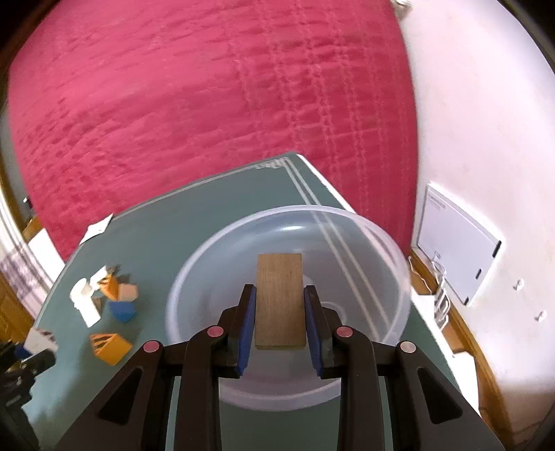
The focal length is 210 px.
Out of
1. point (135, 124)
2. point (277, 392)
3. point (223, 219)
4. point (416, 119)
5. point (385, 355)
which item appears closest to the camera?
point (385, 355)

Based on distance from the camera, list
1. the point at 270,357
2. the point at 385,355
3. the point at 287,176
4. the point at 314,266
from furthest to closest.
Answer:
the point at 287,176
the point at 314,266
the point at 270,357
the point at 385,355

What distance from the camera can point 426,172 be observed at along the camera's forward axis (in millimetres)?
672

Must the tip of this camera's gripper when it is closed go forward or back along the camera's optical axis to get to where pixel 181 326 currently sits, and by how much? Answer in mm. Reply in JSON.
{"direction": "forward", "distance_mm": 41}

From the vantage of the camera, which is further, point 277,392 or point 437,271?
point 437,271

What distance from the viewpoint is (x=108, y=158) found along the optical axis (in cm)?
50.6

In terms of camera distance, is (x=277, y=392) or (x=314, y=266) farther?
(x=314, y=266)

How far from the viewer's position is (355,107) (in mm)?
550

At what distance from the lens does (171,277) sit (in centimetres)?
27.0

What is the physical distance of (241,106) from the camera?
0.52 m

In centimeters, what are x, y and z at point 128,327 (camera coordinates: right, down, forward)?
(-19.3, 11.9, 20.7)

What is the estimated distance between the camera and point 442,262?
693mm

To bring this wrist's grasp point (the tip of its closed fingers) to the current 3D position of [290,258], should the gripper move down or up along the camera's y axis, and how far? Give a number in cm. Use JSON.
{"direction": "up", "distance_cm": 2.2}

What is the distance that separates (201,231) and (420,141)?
0.82m

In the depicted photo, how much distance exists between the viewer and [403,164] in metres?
0.68

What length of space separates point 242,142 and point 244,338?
59.6 centimetres

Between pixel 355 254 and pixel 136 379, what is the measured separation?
224mm

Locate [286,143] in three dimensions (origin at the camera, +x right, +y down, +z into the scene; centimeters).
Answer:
(2.4, -27.3, 59.5)

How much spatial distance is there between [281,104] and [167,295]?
1.829 ft

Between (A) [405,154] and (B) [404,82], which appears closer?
(B) [404,82]

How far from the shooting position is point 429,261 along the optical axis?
31.59 inches

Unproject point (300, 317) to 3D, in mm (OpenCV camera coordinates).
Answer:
(12, 44, 109)

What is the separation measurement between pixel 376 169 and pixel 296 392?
0.73 meters

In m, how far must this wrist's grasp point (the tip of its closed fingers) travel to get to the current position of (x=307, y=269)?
0.10

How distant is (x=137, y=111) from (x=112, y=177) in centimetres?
23.6

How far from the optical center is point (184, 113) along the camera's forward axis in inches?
19.64

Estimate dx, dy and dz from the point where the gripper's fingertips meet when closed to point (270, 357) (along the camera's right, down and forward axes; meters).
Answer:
(-0.008, 0.064, 0.027)
